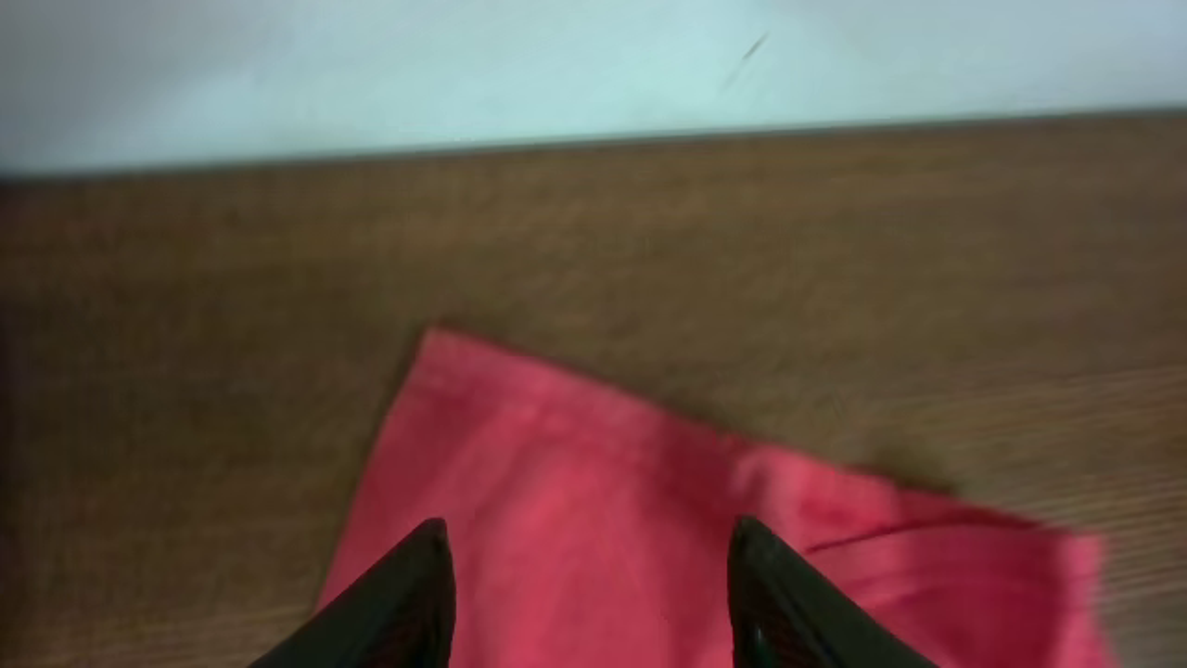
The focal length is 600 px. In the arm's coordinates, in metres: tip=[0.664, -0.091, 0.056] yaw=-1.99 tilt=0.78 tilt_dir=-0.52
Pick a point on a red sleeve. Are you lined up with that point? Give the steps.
Red sleeve: pixel (612, 501)
Spot straight below the gripper: (570, 543)
Offset right in the image: about 0.011 m
Offset up in the image: about 0.010 m
Image right, in the arm's axes = (cos(yaw), sin(yaw)) = (cos(-1.99), sin(-1.99)) = (-0.407, -0.913)
Image up, in the arm's axes = (-sin(yaw), cos(yaw)) = (0.913, -0.407)
Move = offset right * image right + offset up * image up = 0.011 * (-0.407, -0.913) + 0.010 * (0.913, -0.407) = (0.005, -0.014) m
Goal = tip + move = (0.664, -0.091) + (0.005, -0.014) = (0.669, -0.105) m
Length of the move = sqrt(0.005^2 + (-0.014)^2) = 0.015 m
Lined up (within 0.02 m)? 0.015 < 0.02, so yes
